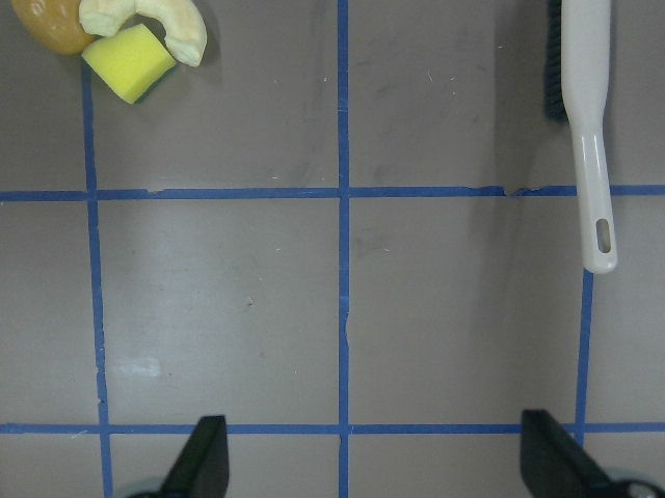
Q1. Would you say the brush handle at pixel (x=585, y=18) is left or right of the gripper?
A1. Right

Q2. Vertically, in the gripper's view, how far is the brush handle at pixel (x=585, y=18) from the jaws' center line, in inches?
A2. 8.8 inches up

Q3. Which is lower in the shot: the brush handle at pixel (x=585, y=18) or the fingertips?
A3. The fingertips

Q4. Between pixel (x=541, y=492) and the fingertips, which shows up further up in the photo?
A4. The fingertips

